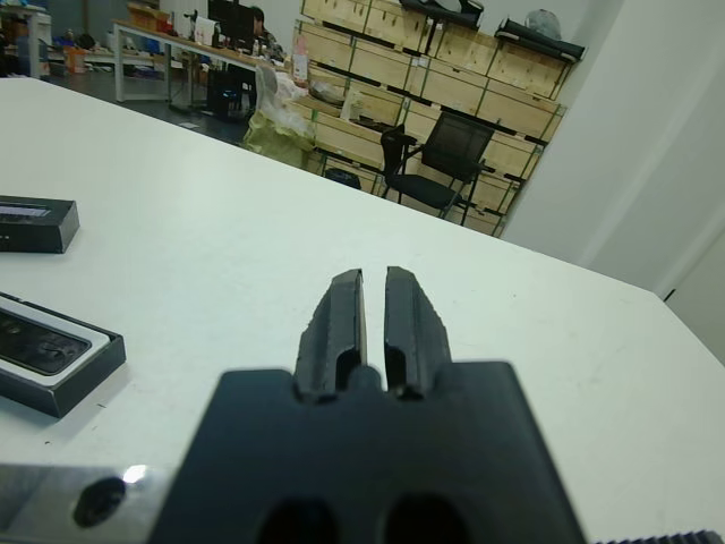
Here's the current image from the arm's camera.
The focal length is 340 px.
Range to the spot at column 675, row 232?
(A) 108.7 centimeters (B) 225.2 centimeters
B
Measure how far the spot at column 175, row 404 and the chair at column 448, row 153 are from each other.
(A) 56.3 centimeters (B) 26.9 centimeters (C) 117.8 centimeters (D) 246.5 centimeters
D
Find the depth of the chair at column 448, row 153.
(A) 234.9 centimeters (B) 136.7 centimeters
A
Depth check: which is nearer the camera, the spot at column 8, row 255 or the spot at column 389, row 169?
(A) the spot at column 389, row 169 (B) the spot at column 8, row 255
B
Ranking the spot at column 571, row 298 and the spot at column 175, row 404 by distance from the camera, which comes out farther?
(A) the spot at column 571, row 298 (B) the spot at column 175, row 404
A
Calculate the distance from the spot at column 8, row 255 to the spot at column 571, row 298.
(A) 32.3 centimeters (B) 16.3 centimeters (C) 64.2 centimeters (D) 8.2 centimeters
C
